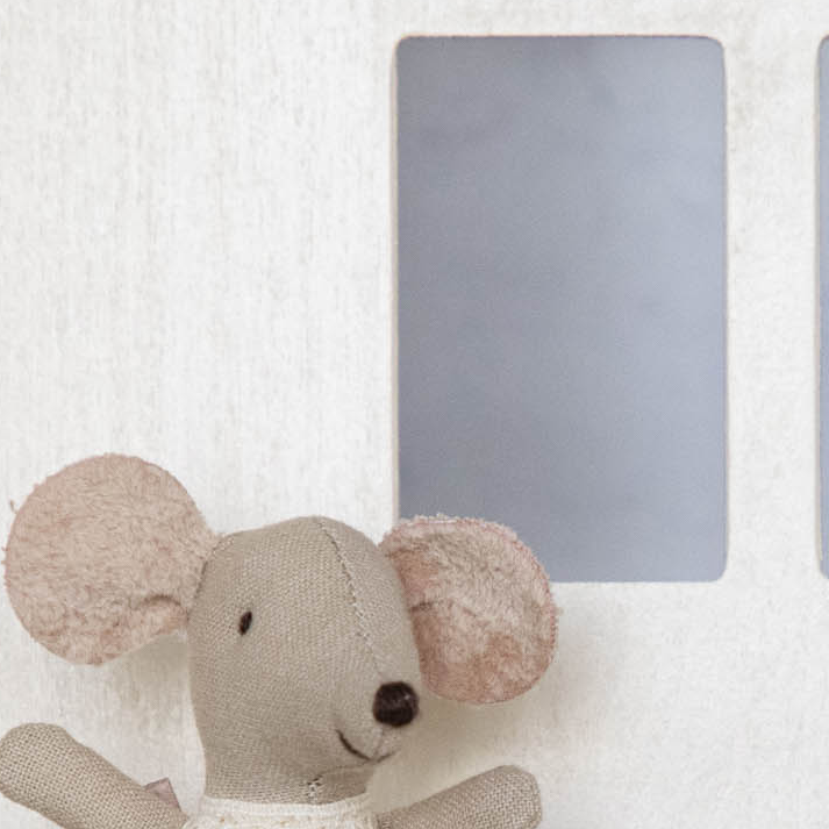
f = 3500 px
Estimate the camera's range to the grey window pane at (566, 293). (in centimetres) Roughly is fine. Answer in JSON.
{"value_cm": 35}
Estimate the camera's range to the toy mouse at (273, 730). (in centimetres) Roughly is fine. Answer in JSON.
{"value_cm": 32}
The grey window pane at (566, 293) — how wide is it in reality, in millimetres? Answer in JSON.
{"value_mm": 32}
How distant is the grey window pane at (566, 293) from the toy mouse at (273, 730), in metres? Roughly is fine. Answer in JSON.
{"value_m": 0.06}
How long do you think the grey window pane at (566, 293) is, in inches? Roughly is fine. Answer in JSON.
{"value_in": 2}
